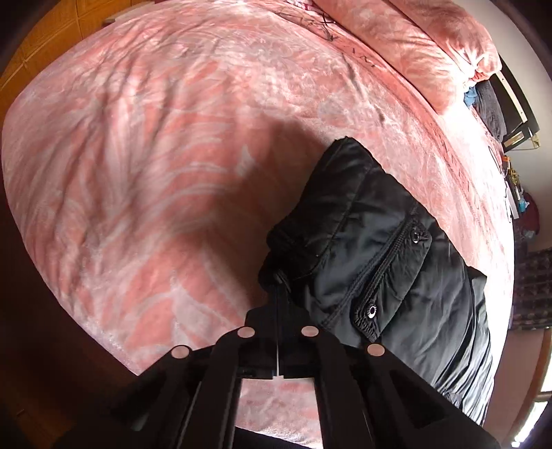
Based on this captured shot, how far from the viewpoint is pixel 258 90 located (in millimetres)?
201

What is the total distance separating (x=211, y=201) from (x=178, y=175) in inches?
1.47

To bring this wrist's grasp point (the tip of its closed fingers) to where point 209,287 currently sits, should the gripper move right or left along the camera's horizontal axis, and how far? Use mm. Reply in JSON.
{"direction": "left", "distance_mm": 50}

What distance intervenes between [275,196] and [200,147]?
0.081 meters

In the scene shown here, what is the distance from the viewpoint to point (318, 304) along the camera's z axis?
143mm

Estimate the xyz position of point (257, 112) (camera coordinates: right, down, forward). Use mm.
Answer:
(-19, -127, 194)

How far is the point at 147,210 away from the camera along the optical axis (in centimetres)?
14.6

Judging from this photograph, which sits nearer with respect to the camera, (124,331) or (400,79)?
(124,331)

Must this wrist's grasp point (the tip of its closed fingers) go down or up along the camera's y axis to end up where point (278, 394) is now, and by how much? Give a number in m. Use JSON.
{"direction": "down", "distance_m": 0.097}

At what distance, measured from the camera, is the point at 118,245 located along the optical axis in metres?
0.133

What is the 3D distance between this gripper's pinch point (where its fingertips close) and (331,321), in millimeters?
52

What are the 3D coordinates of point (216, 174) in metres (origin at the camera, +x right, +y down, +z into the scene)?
(-0.050, -0.051, 0.170)

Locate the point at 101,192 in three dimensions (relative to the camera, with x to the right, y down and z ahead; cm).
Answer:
(-15.1, -3.6, 13.4)

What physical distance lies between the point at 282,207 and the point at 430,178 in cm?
27.2

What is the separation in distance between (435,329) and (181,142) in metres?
0.318

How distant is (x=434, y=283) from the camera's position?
0.167 meters

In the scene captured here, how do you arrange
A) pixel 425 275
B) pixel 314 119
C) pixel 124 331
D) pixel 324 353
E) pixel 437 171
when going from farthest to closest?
pixel 437 171 > pixel 314 119 > pixel 425 275 > pixel 124 331 > pixel 324 353

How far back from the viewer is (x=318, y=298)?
0.471ft

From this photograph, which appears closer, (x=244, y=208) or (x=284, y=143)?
(x=244, y=208)

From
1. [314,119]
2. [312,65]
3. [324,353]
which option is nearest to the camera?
[324,353]

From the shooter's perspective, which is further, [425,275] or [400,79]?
[400,79]

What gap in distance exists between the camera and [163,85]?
6.58 inches

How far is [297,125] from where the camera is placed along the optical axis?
207 mm

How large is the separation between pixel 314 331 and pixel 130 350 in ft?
0.469

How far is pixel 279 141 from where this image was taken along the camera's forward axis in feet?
0.640

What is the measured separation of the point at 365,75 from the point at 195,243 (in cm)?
41.0

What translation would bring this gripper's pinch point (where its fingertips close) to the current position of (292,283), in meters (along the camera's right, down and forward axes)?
(0.011, -0.002, 0.011)
